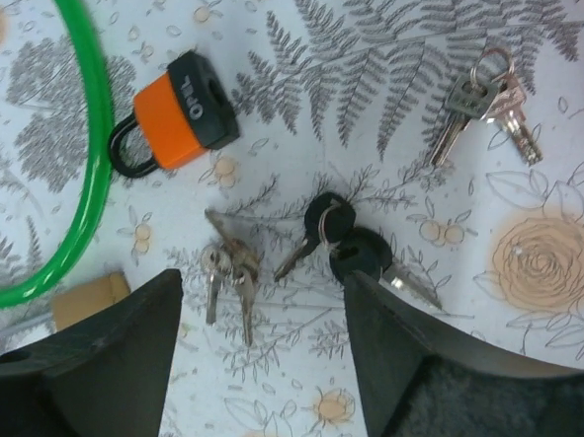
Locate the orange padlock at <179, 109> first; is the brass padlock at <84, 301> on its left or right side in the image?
left
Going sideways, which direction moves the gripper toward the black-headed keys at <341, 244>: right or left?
right
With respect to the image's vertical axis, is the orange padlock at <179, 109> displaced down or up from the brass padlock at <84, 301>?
up
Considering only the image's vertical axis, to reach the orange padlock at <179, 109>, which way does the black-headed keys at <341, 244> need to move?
up
